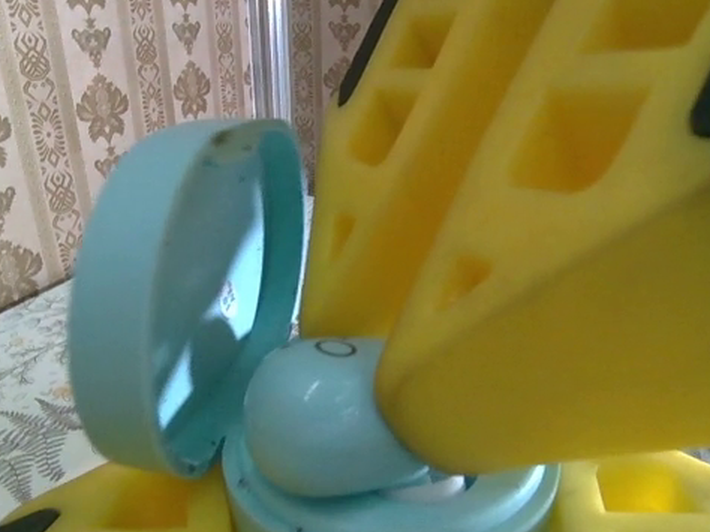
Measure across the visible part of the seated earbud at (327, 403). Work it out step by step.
Actual size ≈ 1.6 cm
Opposite edges: (317, 340), (343, 495)
Size in pixels = √((343 - 317)² + (495 - 340)²) = 157 px
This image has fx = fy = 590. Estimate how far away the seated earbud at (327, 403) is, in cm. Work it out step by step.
Depth = focal length · actual size / size in pixels = 590 · 1.6 / 157 = 6.0 cm
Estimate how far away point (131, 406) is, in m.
0.06
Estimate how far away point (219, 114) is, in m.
0.80
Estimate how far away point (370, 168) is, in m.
0.07
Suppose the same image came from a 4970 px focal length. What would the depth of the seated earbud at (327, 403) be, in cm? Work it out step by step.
Depth = focal length · actual size / size in pixels = 4970 · 1.6 / 157 = 50.6 cm
